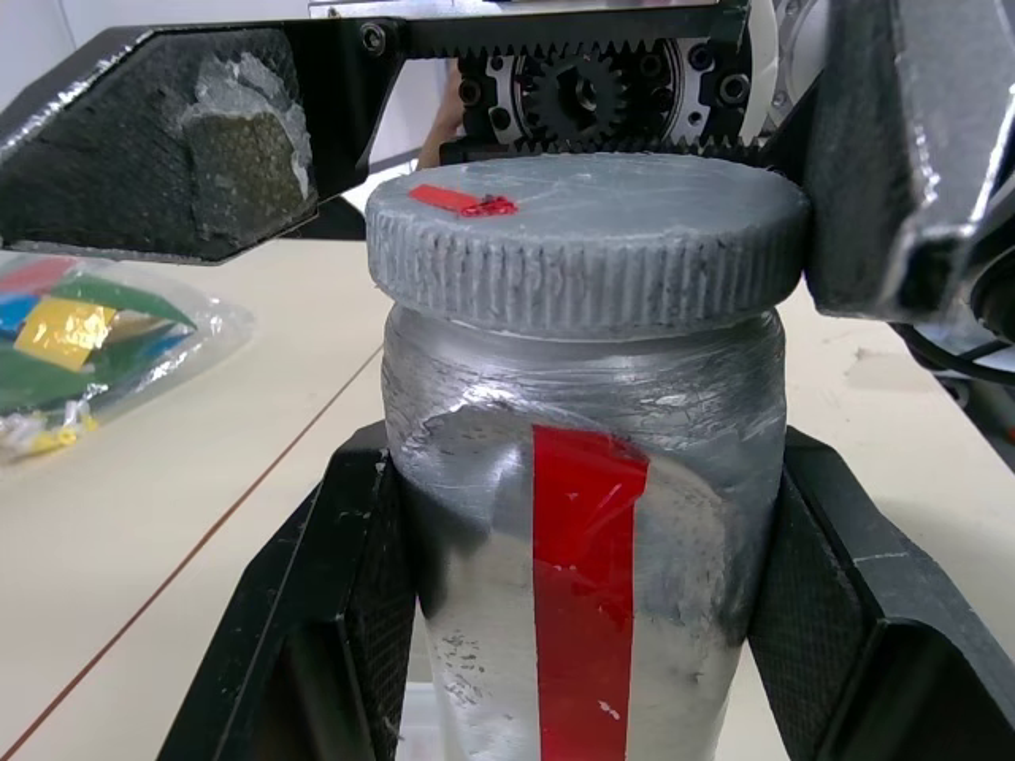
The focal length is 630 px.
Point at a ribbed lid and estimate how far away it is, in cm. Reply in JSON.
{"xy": [622, 244], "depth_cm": 5.3}
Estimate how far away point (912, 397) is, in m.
0.352
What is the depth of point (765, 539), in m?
0.072
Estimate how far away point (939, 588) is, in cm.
5.8
